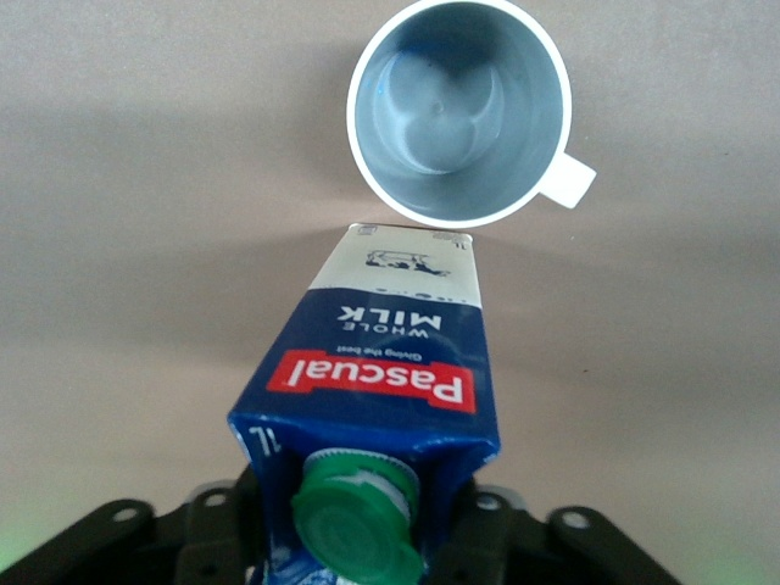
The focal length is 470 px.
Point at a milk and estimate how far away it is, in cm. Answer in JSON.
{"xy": [384, 378], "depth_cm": 13.0}
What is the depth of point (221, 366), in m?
0.33
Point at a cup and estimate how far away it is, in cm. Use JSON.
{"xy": [457, 110], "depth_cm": 25.9}
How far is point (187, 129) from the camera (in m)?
0.27
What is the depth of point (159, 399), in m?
0.34
